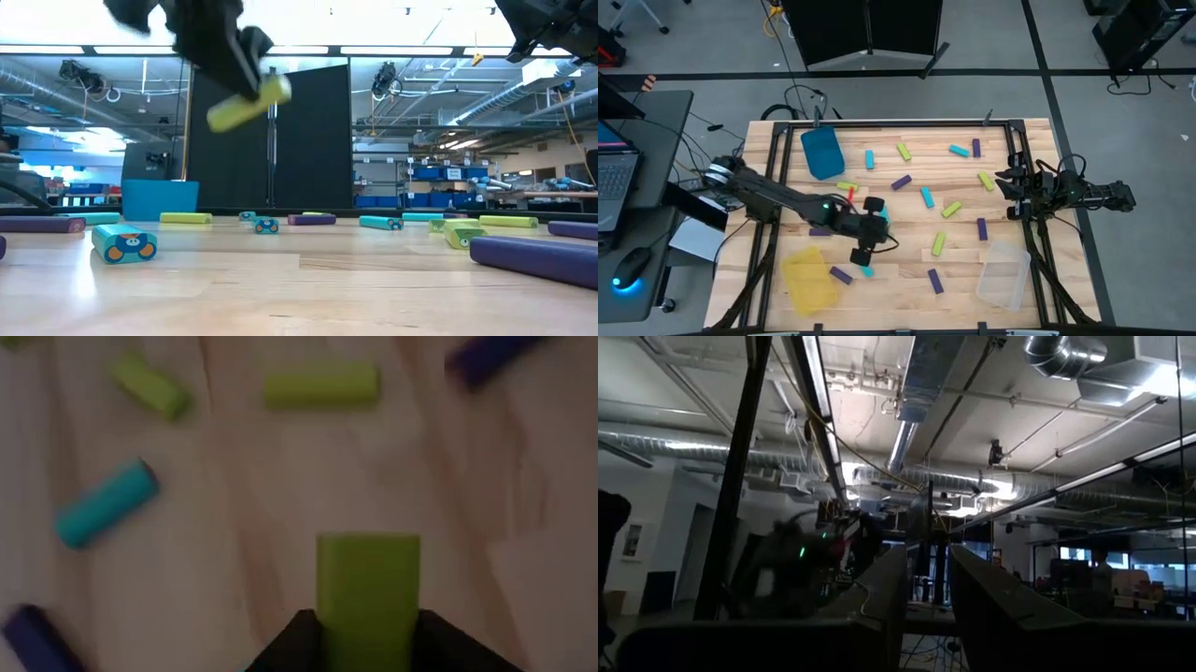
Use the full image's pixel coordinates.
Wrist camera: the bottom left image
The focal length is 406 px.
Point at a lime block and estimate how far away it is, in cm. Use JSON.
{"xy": [367, 630], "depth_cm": 9.5}
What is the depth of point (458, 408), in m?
0.253
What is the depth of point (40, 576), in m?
0.290
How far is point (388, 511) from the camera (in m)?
0.246
